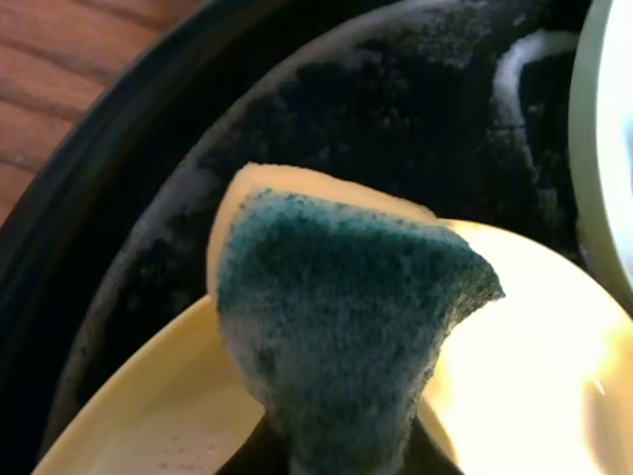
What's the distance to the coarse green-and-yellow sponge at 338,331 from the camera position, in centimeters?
6.5 centimeters
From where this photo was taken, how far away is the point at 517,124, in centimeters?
13.5 centimeters
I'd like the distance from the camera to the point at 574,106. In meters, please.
0.126 meters
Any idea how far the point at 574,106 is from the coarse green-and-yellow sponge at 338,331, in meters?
0.112 meters
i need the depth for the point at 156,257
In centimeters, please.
9.6 centimeters
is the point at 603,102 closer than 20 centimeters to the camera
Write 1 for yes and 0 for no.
1
